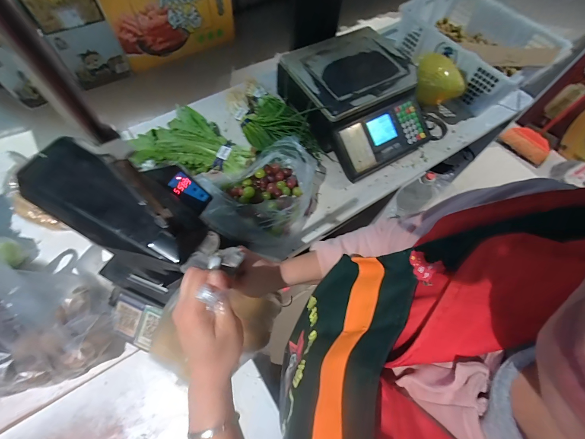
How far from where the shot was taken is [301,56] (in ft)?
2.617

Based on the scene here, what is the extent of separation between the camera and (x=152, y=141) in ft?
2.445

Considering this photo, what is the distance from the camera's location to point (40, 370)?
49.9cm

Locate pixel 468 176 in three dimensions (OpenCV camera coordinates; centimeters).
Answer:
(113.5, -27.4, 178.9)

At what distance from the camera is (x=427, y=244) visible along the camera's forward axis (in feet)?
0.857

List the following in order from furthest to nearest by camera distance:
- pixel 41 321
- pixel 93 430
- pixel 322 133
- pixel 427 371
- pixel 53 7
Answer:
pixel 53 7, pixel 322 133, pixel 93 430, pixel 41 321, pixel 427 371

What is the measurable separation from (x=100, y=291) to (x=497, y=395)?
747mm

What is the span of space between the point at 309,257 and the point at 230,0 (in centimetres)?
240.0

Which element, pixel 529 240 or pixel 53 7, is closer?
pixel 529 240

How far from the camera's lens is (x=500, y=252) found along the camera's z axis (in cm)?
20.1

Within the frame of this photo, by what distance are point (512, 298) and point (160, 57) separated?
8.032 feet

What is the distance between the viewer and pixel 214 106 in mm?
971

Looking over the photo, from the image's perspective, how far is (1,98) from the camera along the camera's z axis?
177.6 cm

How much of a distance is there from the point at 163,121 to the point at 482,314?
0.970 metres

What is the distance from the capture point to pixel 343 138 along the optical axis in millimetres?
742

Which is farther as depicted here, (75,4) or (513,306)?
(75,4)

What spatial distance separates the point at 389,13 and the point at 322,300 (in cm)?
260.5

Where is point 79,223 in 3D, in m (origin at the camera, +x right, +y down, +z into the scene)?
(-0.276, 0.005, 0.360)

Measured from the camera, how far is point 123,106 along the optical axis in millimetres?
2088

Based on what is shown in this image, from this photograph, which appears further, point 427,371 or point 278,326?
point 278,326

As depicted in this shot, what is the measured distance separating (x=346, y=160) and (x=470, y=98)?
1.606 feet

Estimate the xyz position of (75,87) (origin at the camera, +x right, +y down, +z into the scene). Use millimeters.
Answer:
(-1411, -859, 1807)

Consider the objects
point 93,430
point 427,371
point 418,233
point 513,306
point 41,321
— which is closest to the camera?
point 513,306
